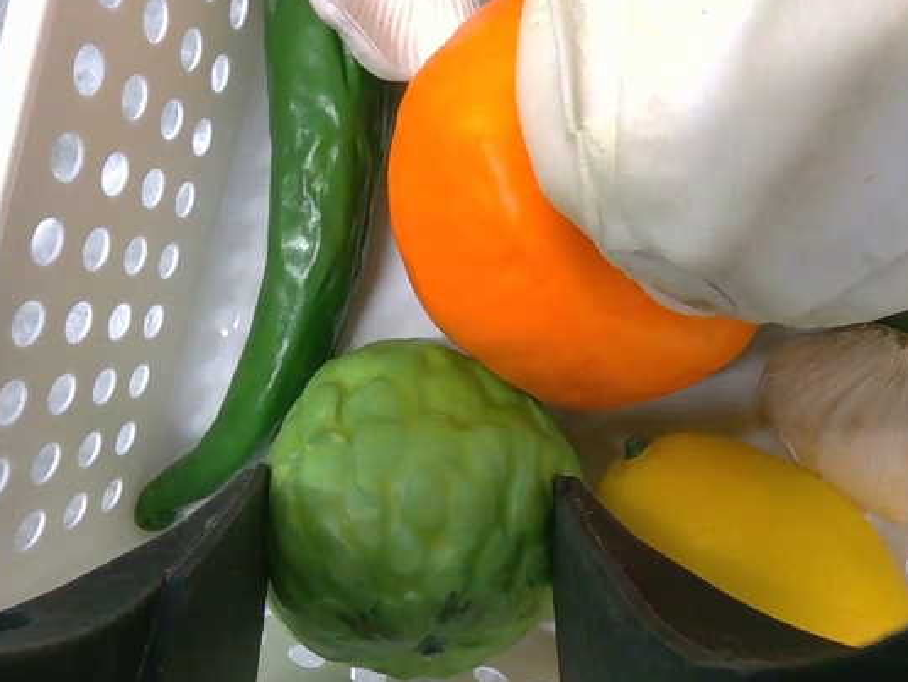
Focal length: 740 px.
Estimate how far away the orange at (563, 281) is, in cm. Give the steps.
Real span ≈ 7.5 cm
Opposite edges: (418, 73), (646, 399)
Span in pixels = √((646 - 418)² + (399 - 73)²) = 398 px
Distance from the camera = focal length · real span / span in pixels = 740 · 7.5 / 398 = 13.9 cm
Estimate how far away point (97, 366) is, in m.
0.154
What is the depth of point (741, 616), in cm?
7.7
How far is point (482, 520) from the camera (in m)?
0.126
